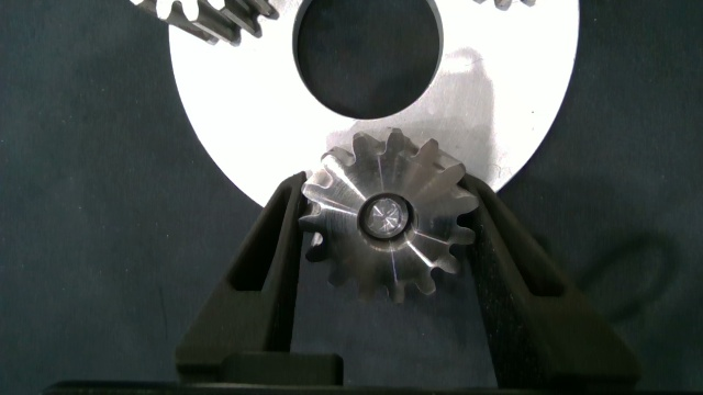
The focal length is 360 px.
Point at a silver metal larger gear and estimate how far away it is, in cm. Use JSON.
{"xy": [385, 193], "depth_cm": 9.9}
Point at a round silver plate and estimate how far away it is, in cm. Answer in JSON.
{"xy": [484, 110], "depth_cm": 12.3}
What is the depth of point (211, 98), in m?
0.127
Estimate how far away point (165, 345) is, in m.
0.156
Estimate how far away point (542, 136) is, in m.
0.124
